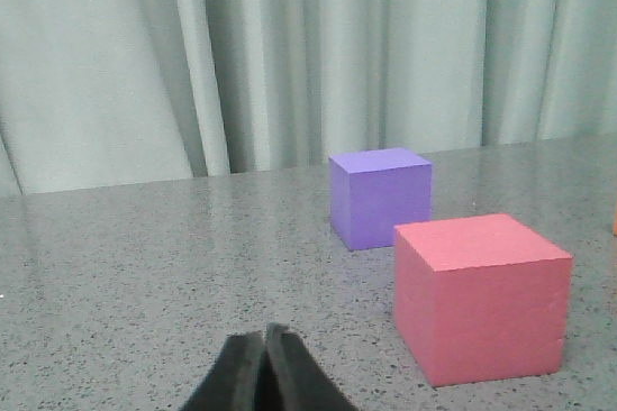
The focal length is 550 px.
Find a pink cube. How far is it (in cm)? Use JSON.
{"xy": [483, 284], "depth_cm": 23.4}
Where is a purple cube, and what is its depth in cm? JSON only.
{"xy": [381, 185], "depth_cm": 38.9}
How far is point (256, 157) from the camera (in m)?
0.664
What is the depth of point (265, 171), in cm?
64.8
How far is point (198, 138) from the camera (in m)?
0.653
